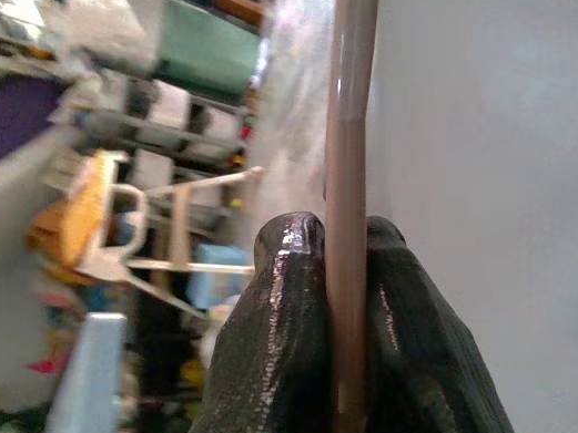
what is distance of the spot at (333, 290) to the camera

7 cm.

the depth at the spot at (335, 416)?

6 cm.

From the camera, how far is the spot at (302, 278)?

7 cm.

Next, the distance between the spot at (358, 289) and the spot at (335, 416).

2 cm.

